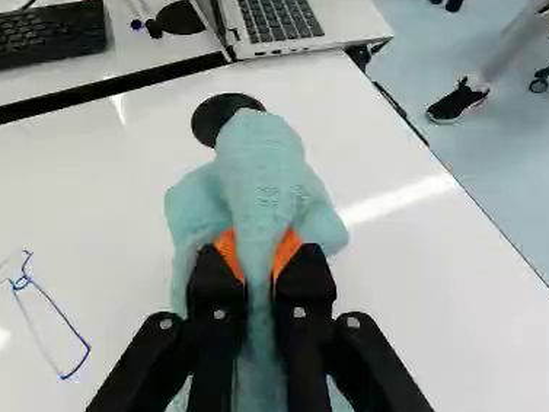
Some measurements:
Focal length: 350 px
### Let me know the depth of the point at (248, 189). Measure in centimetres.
That's 15.4 cm.

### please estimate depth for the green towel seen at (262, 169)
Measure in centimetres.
About 16.2 cm.

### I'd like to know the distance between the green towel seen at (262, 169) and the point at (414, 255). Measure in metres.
Looks like 0.220 m.

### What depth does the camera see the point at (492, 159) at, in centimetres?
It's about 138.5 cm away.

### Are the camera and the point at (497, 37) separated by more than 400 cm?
No.

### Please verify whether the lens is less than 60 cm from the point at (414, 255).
Yes.

